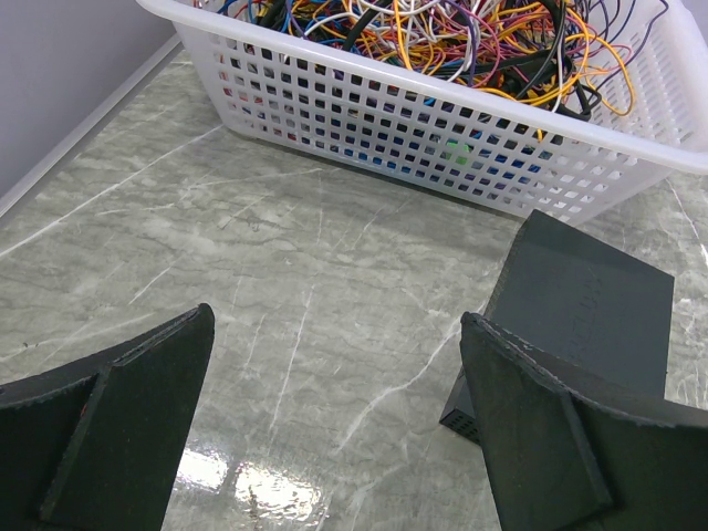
Distance of point <622, 343> relative to point <634, 361>? Answer in cm. Roughly is fine. Approx. 1 centimeter.
For point <622, 343> and point <94, 152>, which is farther from the camera? Point <94, 152>.
How far is point <410, 424> from me, looking through this camera? Answer in cm. Roughly is fine. Approx. 22 centimeters.
Which lies at a shorter distance from the camera: point <139, 351> or point <634, 361>? Point <139, 351>.
How far back from the lens is point <361, 429>? Answer in cm. Roughly is fine. Approx. 22 centimeters.
